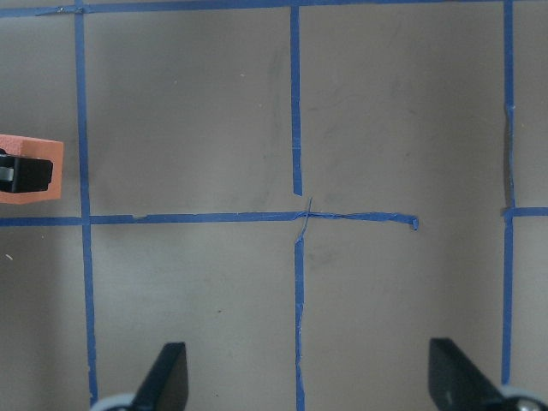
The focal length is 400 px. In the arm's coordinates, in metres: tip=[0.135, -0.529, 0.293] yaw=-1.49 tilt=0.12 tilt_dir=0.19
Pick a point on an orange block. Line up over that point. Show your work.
Orange block: pixel (20, 145)
Where the gripper would land: (292, 260)
Gap right in the image ~ -0.248 m
Gap up in the image ~ 0.122 m
Image right, in the arm's axes = (cos(yaw), sin(yaw)) = (cos(-1.49), sin(-1.49)) = (0.081, -0.997)
Image up, in the arm's axes = (-sin(yaw), cos(yaw)) = (0.997, 0.081)
Move = gap right * image right + gap up * image up = -0.248 * (0.081, -0.997) + 0.122 * (0.997, 0.081) = (0.102, 0.257) m
Target = tip + move = (0.135, -0.529) + (0.102, 0.257) = (0.237, -0.272) m
Distance to move = sqrt(0.102**2 + 0.257**2) = 0.277 m
Lined up before the move (within 0.02 m)? 0.277 >= 0.02, so no
